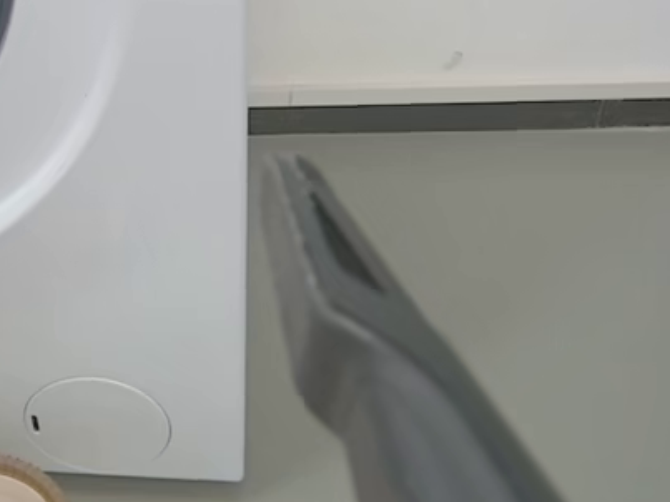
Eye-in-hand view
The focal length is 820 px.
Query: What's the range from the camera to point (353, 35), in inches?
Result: Roughly 43.0 inches.
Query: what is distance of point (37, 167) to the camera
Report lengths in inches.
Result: Maybe 20.0 inches.
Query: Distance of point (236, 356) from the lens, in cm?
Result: 60.5 centimetres.
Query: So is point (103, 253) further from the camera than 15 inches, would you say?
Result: Yes.
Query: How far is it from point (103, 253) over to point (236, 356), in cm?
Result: I get 12.6 centimetres.
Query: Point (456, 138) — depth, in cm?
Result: Roughly 119.0 centimetres.
